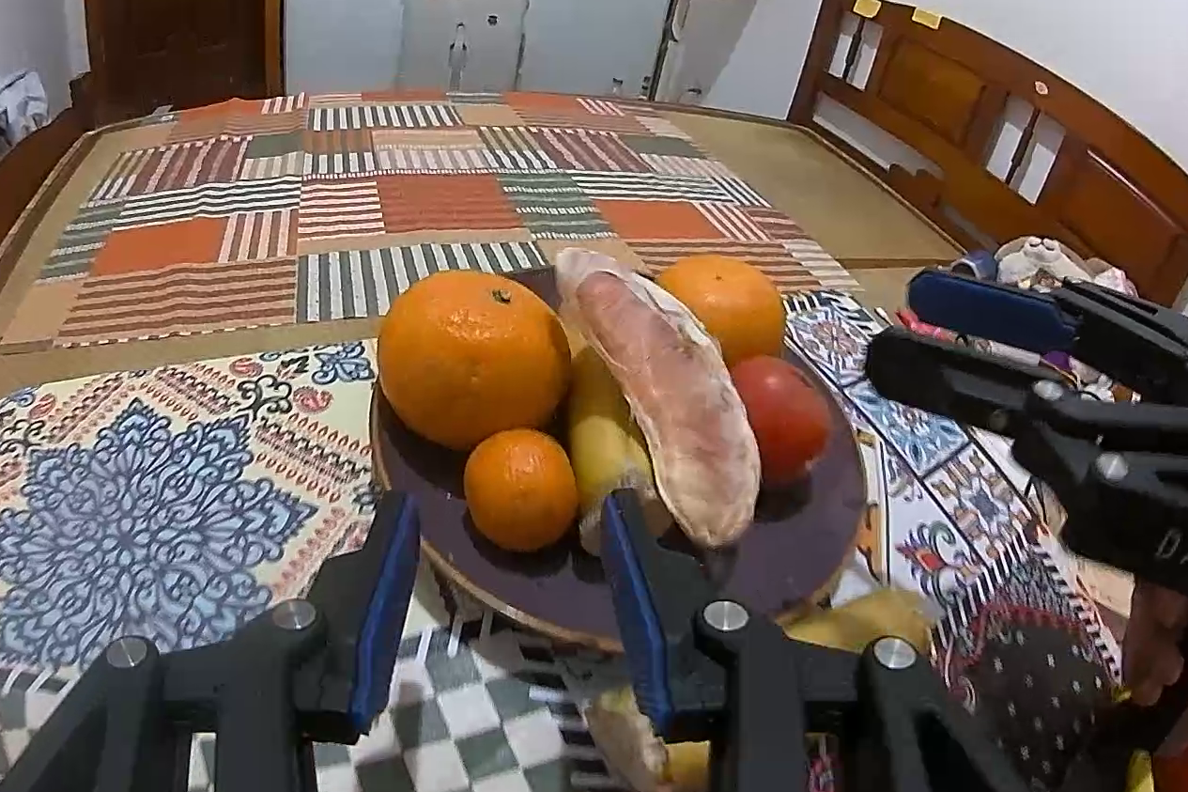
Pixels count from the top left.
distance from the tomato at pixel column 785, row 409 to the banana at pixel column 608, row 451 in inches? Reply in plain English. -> Measured point to point, the tomato at pixel column 785, row 409 and the banana at pixel column 608, row 451 are 2.7 in apart.
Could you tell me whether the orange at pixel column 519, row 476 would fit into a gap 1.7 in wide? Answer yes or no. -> yes
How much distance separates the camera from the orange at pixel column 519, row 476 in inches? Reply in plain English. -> In camera coordinates, the orange at pixel column 519, row 476 has a depth of 6.4 in.
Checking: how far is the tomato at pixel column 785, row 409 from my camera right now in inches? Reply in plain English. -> The tomato at pixel column 785, row 409 is at a depth of 7.3 in.
